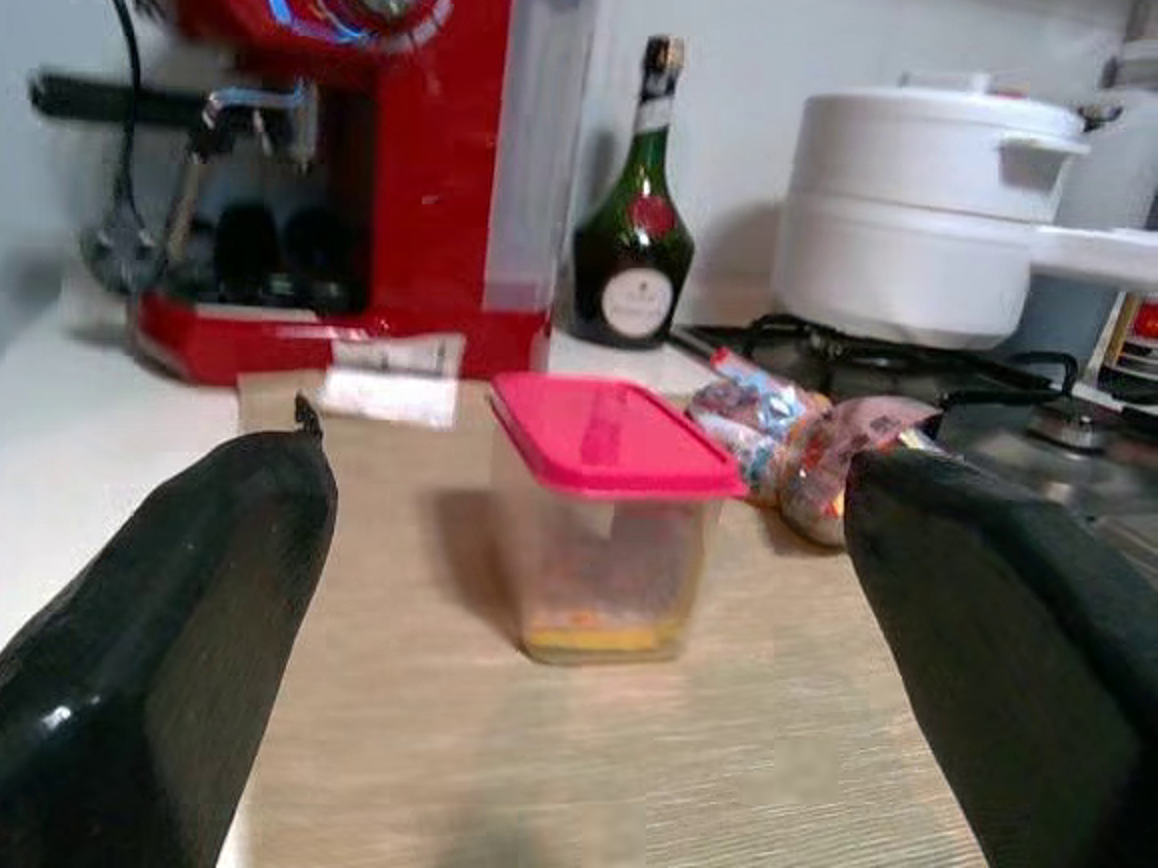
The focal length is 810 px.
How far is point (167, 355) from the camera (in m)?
0.444
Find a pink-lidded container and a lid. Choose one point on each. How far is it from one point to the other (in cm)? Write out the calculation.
Pink-lidded container: at (609, 487), depth ≈ 22.4 cm
Lid: at (591, 437), depth ≈ 25.0 cm
Offset in the image plane ≈ 1.3 cm
Depth offset = 25.0 - 22.4 = 2.6 cm
Distance = √(offset in the image plane² + depth offset²) = √(1.3² + 2.6²) = 2.9 cm
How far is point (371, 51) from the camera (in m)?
0.421
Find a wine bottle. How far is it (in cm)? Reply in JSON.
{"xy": [631, 253], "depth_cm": 62.3}
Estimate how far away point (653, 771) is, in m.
0.207
